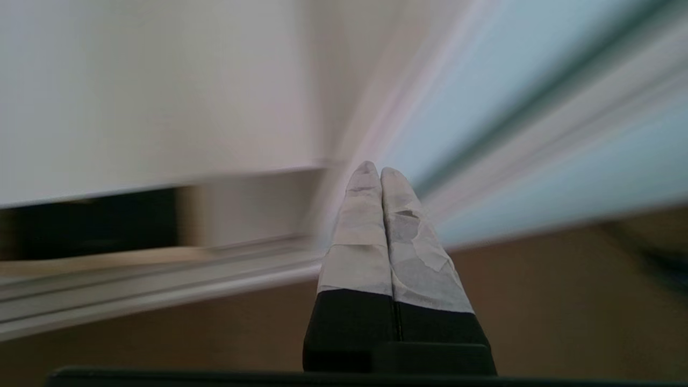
<question>Can you tell how far point x=175, y=291 is from the camera? In inches, please. Digits only.</question>
<answer>29.3</answer>
<question>Can you measure point x=254, y=208 to point x=561, y=345? In inches, please. Digits only.</question>
<answer>37.8</answer>
<question>How far from the camera would you say point x=42, y=47 is? In inches, please. Digits only.</question>
<answer>13.7</answer>
<question>When you look at this photo, can you tell me which of the two, point x=40, y=164 or point x=254, y=208, is positioned farther away from the camera that took it?</question>
<answer>point x=254, y=208</answer>
<question>From this vantage point, how far off is point x=181, y=99? In inches, please. Digits only.</question>
<answer>14.5</answer>
